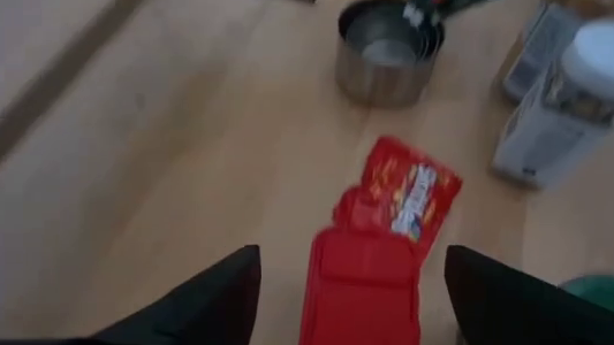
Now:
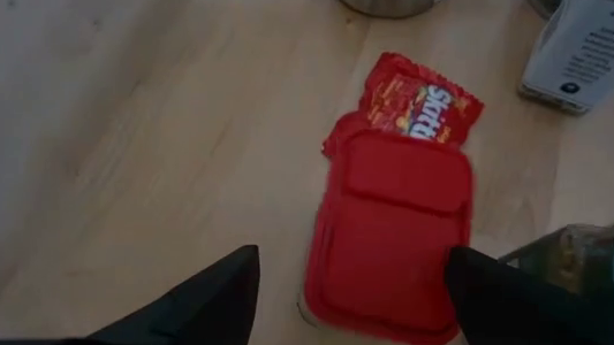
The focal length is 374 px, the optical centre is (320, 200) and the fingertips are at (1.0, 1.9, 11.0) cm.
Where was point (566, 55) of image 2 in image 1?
[524, 148]
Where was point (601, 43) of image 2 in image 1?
[549, 140]
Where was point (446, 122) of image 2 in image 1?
[433, 196]
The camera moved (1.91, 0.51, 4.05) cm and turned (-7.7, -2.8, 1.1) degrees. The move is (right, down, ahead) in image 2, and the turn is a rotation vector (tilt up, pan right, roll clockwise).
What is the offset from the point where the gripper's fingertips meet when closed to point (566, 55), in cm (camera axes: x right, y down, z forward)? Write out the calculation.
Match in image 1: (524, 148)
Lens distortion: small
Without the rotation = (524, 148) rotated by (7.7, 2.8, -1.1) degrees = (553, 89)
Shift in y = 89 - 55 = 34 px
Pixels from centre = 89 - 200 = -111 px
Depth = (focal length * move down - pixels from centre * move ahead) / shift = (374 * 0.51 - (-111) * 4.05) / 34 = (190.74 - (-449.55)) / 34 = 640.29 / 34 = 18.8 cm
Right of the camera ≈ 12.5 cm
Down from the camera ≈ -7.4 cm
Offset = (right, down, depth) - fingertips = (12.5, -7.4, 18.8) - (1.0, 1.9, 11.0) = (11.5, -9.3, 7.8) cm
If I closed now, would that point be between the fingertips? no
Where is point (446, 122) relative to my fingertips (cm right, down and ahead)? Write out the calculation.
Match in image 1: (433, 196)
Lens distortion: small
Without the rotation = (433, 196) rotated by (7.7, 2.8, -1.1) degrees = (454, 142)
Shift in y = 142 - 122 = 20 px
Pixels from centre = 142 - 200 = -58 px
Depth = (focal length * move down - pixels from centre * move ahead) / shift = (374 * 0.51 - (-58) * 4.05) / 20 = (190.74 - (-234.9)) / 20 = 425.64 / 20 = 21.3 cm
Right of the camera = (x - centre x) * depth / focal length = (446 - 320) * 21.3 / 374 = 7.2 cm
Down from the camera = (y - centre y) * depth / focal length = (122 - 200) * 21.3 / 374 = -4.4 cm
Offset = (right, down, depth) - fingertips = (7.2, -4.4, 21.3) - (1.0, 1.9, 11.0) = (6.2, -6.3, 10.3) cm
If I closed now, would that point be between the fingertips? no
